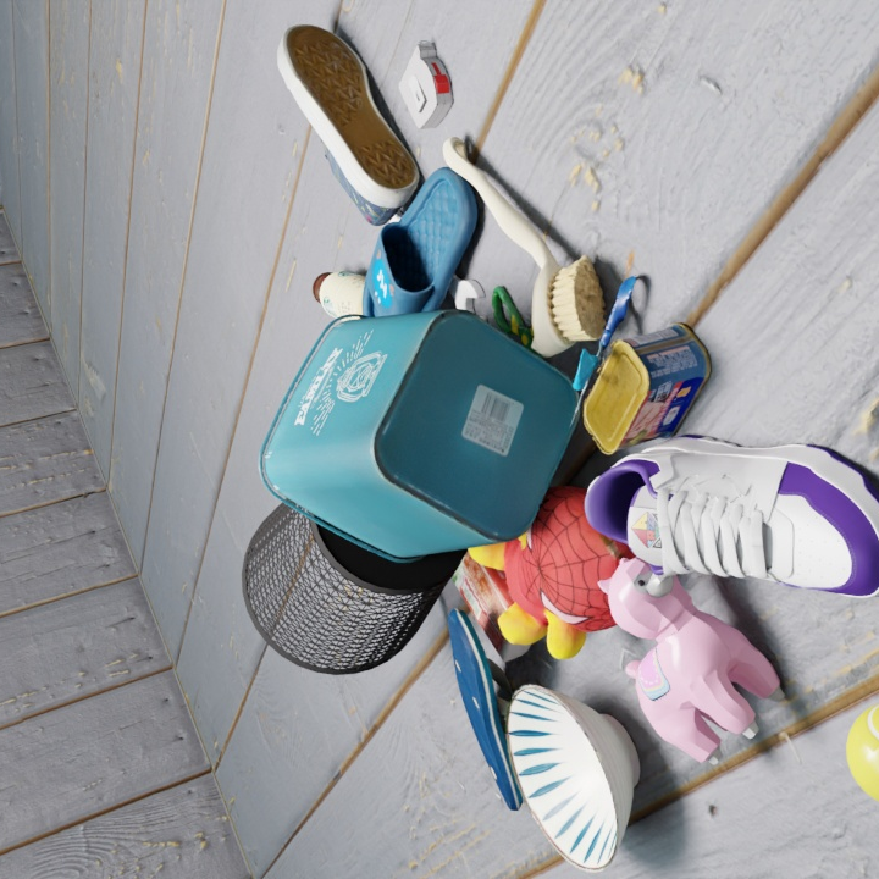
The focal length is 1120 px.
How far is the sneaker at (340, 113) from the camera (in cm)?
114.7
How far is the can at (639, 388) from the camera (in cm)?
84.1
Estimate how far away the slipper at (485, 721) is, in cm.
117.8
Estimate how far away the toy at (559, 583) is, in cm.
96.5
